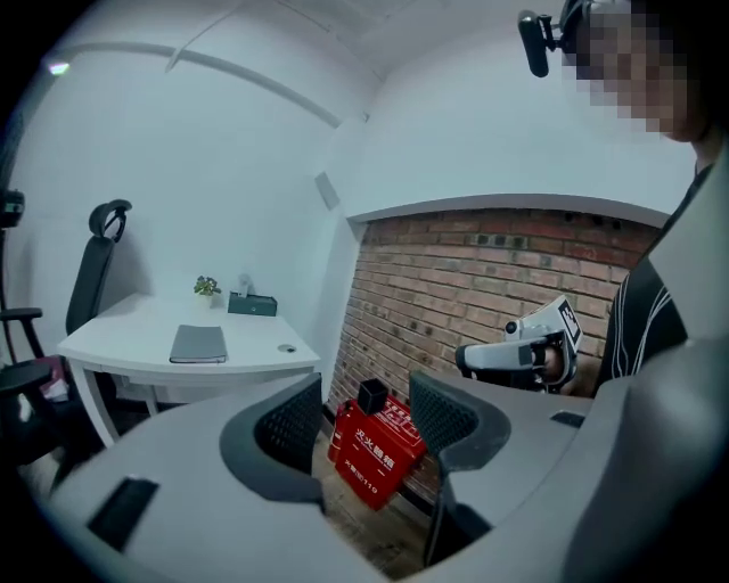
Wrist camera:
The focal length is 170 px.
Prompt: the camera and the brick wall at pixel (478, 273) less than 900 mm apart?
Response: yes

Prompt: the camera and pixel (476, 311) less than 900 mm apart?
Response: yes

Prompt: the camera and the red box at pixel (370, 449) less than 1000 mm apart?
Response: yes

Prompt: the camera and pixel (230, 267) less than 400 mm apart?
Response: no

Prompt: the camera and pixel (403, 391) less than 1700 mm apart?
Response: yes

